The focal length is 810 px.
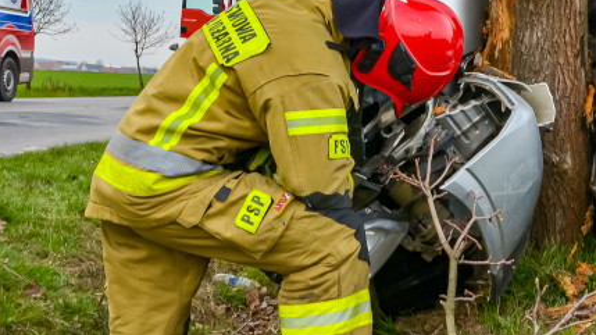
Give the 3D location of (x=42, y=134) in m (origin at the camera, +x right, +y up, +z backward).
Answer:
(-2.75, 0.40, -9.65)

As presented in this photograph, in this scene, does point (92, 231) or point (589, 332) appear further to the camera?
point (92, 231)

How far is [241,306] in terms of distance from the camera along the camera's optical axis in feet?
14.5

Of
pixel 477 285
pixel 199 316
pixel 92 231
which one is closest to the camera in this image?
pixel 477 285

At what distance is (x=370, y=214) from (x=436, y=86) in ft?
2.04

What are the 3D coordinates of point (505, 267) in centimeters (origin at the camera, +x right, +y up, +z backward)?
(84, -41, -326)

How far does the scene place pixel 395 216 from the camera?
3257mm

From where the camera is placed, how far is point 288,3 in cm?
270

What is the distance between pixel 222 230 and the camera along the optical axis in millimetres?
2599

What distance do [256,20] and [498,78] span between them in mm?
1402

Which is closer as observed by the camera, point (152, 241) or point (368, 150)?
point (152, 241)

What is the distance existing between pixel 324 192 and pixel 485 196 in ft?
2.62

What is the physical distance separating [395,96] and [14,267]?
2280 mm

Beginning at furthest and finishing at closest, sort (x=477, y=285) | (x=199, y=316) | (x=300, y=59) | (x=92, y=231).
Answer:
(x=92, y=231)
(x=199, y=316)
(x=477, y=285)
(x=300, y=59)

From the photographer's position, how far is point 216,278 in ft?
15.3

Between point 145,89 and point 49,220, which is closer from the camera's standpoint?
point 145,89

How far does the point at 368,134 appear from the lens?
11.2 feet

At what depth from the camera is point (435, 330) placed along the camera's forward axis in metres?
3.37

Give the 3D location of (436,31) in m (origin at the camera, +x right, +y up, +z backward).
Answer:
(0.49, 0.48, -2.83)

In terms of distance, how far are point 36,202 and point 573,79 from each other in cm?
327

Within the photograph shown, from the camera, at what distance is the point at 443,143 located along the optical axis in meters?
3.26

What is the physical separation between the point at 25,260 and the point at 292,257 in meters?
2.22

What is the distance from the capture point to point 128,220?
108 inches
